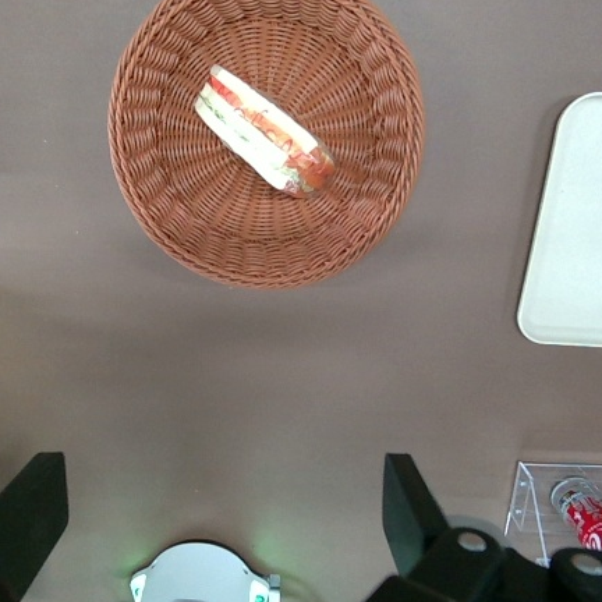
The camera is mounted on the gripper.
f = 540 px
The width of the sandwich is 5.2cm.
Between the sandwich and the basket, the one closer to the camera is the sandwich.
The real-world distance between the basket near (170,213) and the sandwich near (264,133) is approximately 14.7cm.
